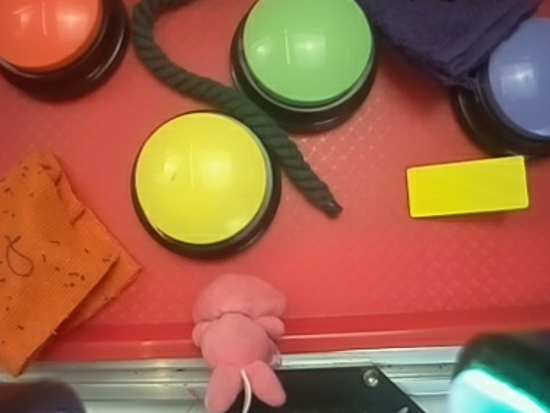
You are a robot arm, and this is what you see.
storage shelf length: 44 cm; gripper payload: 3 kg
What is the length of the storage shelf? 44 cm
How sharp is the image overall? Somewhat soft and blurry
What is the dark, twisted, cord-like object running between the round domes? Rope
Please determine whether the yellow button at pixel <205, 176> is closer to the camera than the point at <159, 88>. yes
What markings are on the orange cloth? Small dark squiggles and flecks
